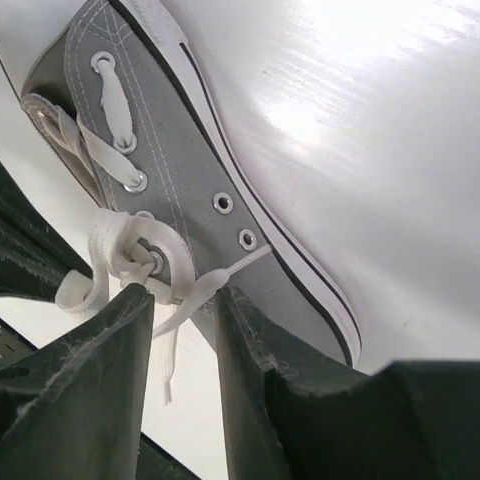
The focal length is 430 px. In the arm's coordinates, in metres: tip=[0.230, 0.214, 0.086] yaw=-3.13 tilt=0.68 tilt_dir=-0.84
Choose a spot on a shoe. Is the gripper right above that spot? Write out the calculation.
Shoe: pixel (188, 235)
Going straight down, the gripper lands at: (195, 279)
Error right in the image ≈ -0.011 m
Error up in the image ≈ 0.010 m
Image right, in the arm's axes = (cos(yaw), sin(yaw)) = (cos(-3.13), sin(-3.13)) = (-1.000, -0.012)
Image up, in the arm's axes = (-sin(yaw), cos(yaw)) = (0.012, -1.000)
Move = error right × image right + error up × image up = -0.011 × (-1.000, -0.012) + 0.010 × (0.012, -1.000) = (0.011, -0.010) m
Goal = tip + move = (0.230, 0.214) + (0.011, -0.010) = (0.241, 0.204) m
Length of the move = √(0.011² + (-0.010)²) = 0.015 m
Lined up (within 0.02 m)? 0.015 < 0.02, so yes
